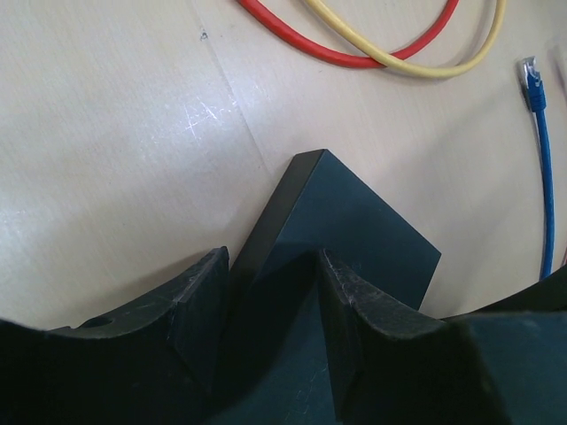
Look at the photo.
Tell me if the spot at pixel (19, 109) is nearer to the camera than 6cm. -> no
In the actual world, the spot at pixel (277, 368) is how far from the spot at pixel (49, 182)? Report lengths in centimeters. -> about 11.1cm
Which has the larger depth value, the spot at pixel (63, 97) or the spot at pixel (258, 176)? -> the spot at pixel (258, 176)
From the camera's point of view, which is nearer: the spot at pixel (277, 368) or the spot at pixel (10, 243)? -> the spot at pixel (10, 243)
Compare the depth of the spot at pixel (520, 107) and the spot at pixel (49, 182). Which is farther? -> the spot at pixel (520, 107)
